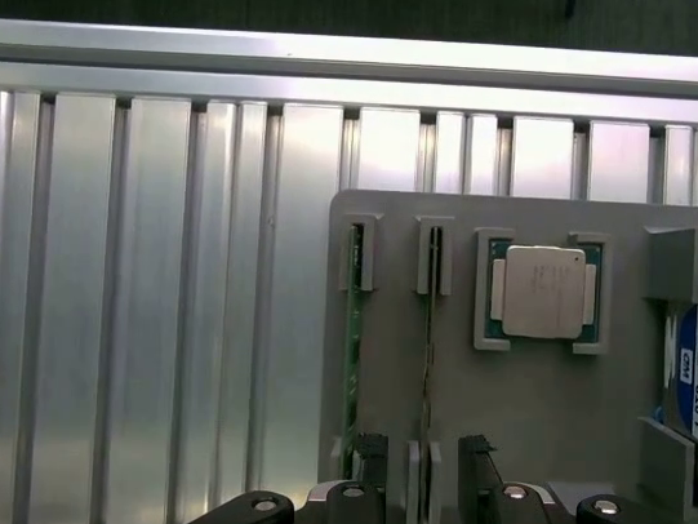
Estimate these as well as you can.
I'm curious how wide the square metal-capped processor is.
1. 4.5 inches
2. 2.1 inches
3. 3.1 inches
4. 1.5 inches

4

